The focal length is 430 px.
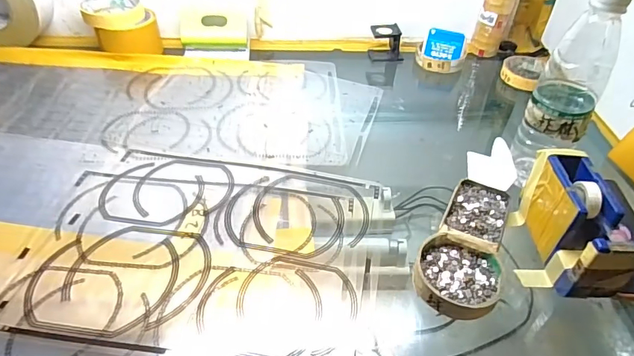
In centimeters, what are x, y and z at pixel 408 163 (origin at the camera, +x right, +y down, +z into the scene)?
(17.4, -2.8, 80.0)

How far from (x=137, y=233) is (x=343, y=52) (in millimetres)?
483

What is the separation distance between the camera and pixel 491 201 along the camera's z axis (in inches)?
18.44

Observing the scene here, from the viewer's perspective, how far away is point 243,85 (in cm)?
63.3

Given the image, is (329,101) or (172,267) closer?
(172,267)

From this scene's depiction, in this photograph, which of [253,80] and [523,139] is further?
[253,80]

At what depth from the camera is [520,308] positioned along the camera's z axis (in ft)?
1.860

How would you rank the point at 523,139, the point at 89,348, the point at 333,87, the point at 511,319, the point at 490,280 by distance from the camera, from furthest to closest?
the point at 333,87 > the point at 511,319 > the point at 523,139 > the point at 490,280 > the point at 89,348

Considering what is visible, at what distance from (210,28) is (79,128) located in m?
0.253

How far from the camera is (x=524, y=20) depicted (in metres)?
0.800

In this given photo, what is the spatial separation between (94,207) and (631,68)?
27.00 inches

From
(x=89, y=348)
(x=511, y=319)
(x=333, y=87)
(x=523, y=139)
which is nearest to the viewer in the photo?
(x=89, y=348)

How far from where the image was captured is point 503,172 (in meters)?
0.487

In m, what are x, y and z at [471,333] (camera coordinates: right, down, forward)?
(0.200, 0.201, 0.541)

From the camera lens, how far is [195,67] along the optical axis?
0.670m

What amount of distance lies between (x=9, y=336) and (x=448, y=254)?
0.372 meters

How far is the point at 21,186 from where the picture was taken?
1.560 ft

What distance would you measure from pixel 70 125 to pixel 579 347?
27.75 inches

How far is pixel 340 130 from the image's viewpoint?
1.831ft

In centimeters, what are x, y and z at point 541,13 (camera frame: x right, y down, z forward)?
(41.5, -30.4, 76.9)

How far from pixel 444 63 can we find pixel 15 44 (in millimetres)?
666

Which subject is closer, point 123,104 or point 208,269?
point 208,269

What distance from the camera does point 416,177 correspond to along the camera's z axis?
2.529 feet
